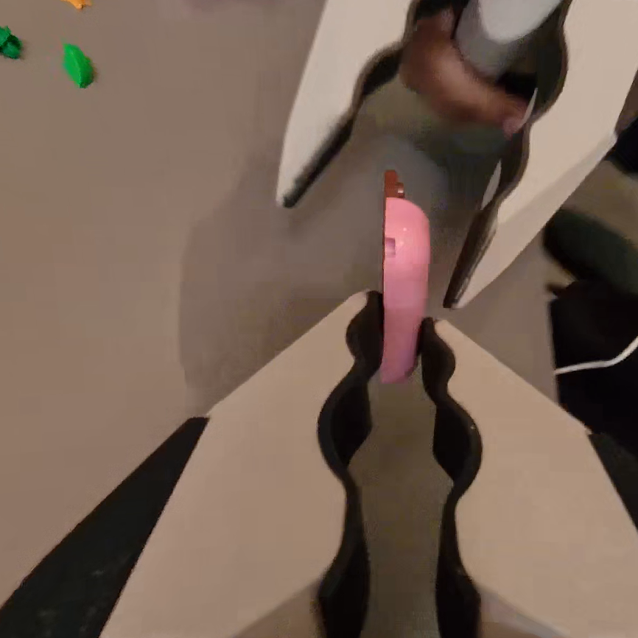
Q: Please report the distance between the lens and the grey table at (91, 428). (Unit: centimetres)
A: 15.0
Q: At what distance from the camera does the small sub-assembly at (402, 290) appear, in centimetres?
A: 13.0
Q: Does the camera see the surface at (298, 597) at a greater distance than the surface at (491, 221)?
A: No
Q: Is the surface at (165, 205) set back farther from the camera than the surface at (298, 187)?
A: Yes
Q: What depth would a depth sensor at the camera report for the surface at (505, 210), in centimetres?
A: 14.7
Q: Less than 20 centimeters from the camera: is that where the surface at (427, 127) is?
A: No
